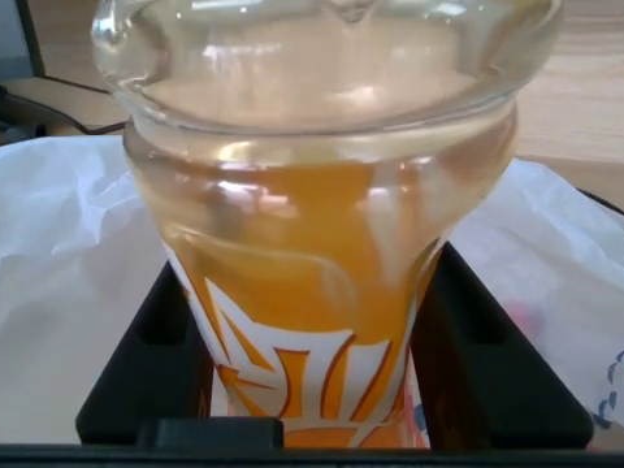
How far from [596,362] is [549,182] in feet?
0.248

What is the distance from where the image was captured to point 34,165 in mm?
111

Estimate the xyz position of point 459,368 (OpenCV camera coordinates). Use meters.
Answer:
(0.025, 0.023, 0.075)

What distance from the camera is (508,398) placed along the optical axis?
0.068 metres

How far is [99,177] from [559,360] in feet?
0.640

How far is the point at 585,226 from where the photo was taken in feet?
0.584

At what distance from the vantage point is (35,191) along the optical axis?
11.1 centimetres

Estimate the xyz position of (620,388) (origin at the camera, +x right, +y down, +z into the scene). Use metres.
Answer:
(0.121, 0.061, 0.175)

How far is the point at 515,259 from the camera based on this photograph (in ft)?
0.619

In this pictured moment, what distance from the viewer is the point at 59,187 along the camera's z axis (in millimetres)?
114

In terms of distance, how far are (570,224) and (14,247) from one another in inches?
7.81

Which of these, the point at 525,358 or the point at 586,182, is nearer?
the point at 525,358

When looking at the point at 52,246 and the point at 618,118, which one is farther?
the point at 618,118

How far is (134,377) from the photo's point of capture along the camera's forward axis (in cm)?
6.9

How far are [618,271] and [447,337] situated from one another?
0.127m

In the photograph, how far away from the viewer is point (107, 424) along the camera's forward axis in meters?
0.061

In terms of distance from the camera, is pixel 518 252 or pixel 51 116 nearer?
pixel 518 252
